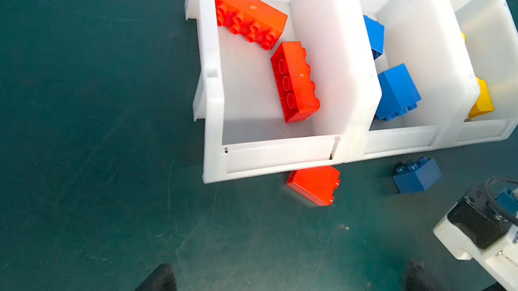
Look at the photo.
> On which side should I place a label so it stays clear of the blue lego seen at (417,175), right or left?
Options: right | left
left
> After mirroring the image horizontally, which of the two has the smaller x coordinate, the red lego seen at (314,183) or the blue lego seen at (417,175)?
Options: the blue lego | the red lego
the blue lego
